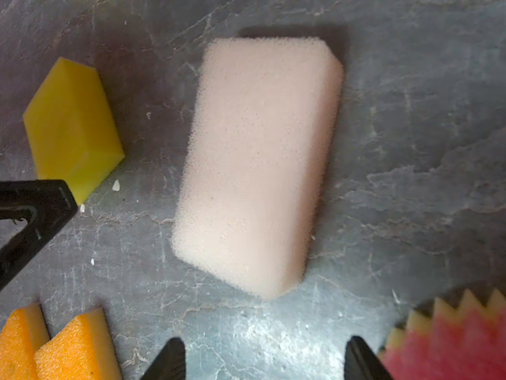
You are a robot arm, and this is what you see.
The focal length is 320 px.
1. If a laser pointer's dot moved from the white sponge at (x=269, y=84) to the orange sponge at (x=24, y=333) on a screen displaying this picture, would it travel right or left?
Left
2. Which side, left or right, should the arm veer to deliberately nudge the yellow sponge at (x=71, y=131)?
Left
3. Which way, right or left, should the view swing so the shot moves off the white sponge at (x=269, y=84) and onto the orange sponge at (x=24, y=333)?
Left
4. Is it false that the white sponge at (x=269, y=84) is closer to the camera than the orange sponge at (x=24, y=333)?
No
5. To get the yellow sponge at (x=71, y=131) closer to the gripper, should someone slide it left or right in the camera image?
Right
